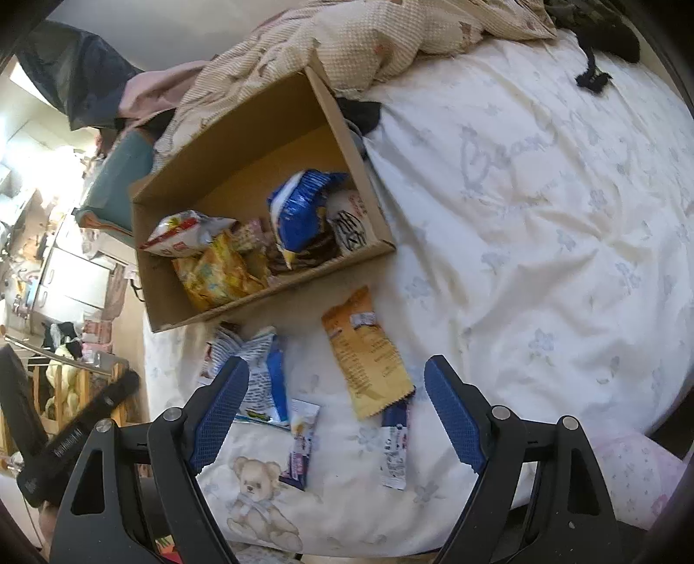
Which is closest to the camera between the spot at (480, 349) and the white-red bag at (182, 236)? The spot at (480, 349), I think.
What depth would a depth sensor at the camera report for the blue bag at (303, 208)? That's 8.9 in.
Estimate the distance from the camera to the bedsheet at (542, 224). I'd say 6.8 in.
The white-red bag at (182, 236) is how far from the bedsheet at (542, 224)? Close to 13.9 in.
